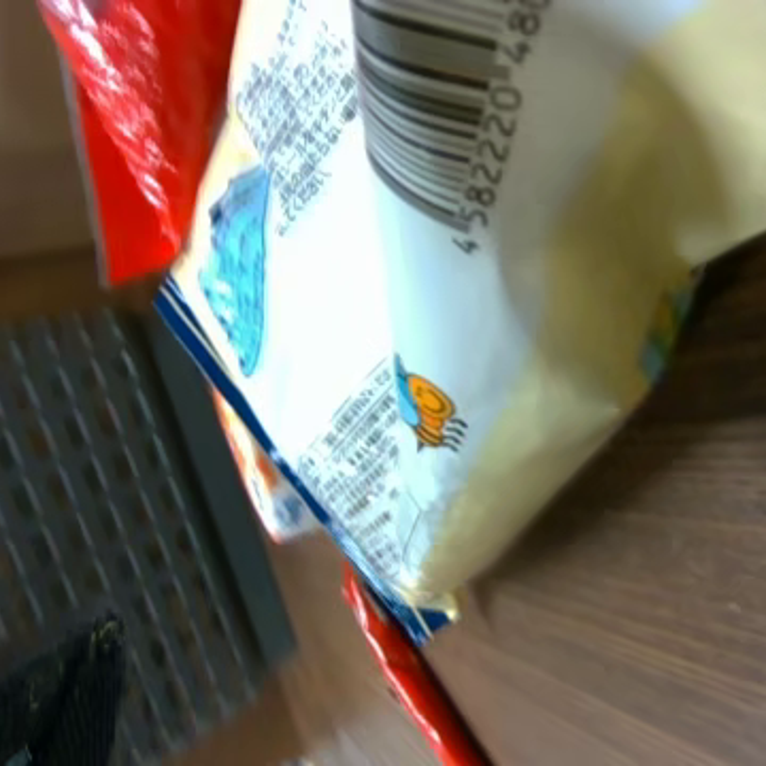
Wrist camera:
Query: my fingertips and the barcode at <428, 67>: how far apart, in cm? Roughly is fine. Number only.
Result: 7
